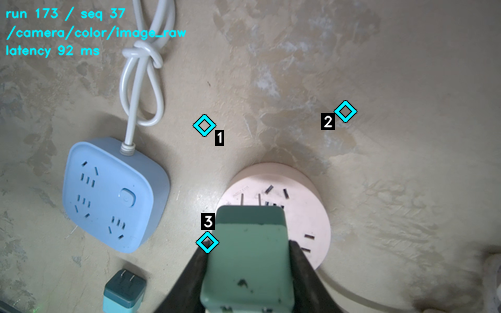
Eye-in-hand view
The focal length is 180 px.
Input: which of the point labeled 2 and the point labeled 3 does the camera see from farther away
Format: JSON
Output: {"estimate": "point labeled 2"}
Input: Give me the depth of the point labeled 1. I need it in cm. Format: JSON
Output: {"estimate_cm": 17.0}
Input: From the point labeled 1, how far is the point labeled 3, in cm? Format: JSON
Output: {"estimate_cm": 10.7}
